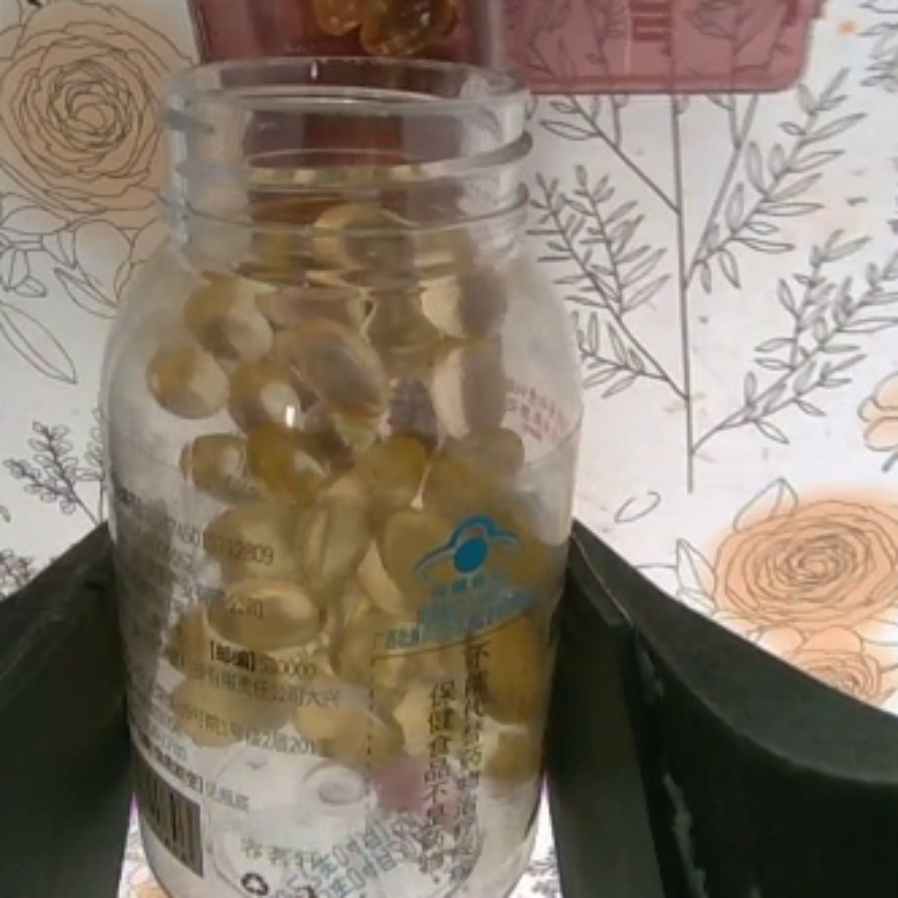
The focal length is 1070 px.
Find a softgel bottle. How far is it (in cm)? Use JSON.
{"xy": [344, 396], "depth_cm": 9.5}
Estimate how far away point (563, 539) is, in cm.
11.5
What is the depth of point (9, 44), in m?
0.168
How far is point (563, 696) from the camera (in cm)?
11.9
